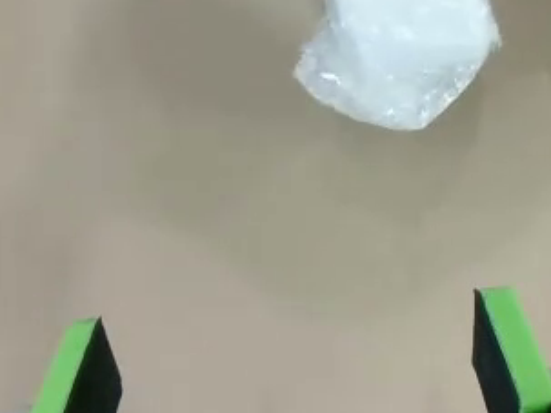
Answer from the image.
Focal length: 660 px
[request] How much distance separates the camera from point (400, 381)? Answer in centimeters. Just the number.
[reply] 37.6
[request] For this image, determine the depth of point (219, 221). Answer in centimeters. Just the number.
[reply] 34.6
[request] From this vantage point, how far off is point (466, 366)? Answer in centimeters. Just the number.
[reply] 36.7
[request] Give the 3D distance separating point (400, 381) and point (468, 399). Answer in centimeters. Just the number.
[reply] 4.4
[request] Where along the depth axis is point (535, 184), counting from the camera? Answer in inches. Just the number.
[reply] 12.5
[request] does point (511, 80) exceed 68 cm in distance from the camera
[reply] No.
